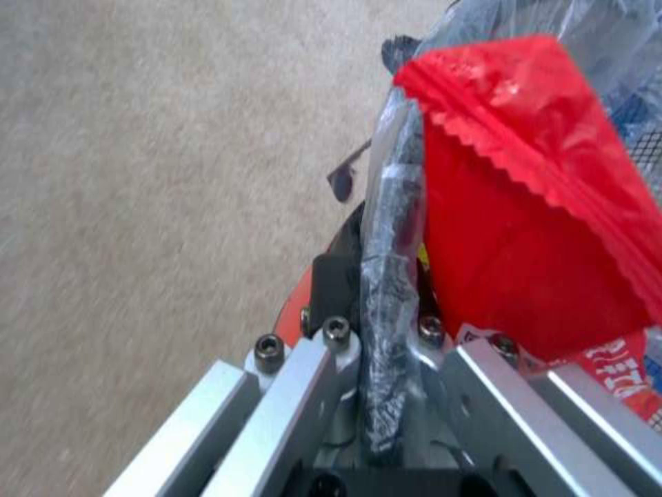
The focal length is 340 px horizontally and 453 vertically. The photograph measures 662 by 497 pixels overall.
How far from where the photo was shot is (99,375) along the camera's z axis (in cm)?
35.1

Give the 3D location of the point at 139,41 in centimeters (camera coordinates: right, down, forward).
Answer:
(-29.7, -23.9, 52.3)

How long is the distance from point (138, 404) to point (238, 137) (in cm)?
30.4

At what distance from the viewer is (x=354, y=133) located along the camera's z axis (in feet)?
1.979

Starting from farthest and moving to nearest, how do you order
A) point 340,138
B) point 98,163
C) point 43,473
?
point 340,138 > point 98,163 > point 43,473

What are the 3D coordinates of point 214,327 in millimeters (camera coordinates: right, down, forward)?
(-139, 73, 403)

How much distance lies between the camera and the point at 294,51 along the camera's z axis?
63.0 centimetres

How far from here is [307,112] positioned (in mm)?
582

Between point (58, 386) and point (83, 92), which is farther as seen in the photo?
point (83, 92)

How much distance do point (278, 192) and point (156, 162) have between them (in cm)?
16.7

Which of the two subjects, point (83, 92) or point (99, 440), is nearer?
point (99, 440)

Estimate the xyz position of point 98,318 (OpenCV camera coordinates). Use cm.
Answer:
(-25.6, 6.0, 36.9)

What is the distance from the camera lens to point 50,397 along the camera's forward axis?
333 mm

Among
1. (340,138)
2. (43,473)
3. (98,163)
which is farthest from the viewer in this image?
(340,138)

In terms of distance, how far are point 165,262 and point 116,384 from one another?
114 millimetres

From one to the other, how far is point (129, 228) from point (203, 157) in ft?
0.405

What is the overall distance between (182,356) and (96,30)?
1.325 ft

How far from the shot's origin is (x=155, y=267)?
1.337 ft

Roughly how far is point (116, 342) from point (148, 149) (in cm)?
20.1

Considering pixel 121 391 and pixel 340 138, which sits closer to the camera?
pixel 121 391

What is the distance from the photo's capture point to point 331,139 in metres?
0.578

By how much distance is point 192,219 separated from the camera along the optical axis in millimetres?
443

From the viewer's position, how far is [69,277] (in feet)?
1.229
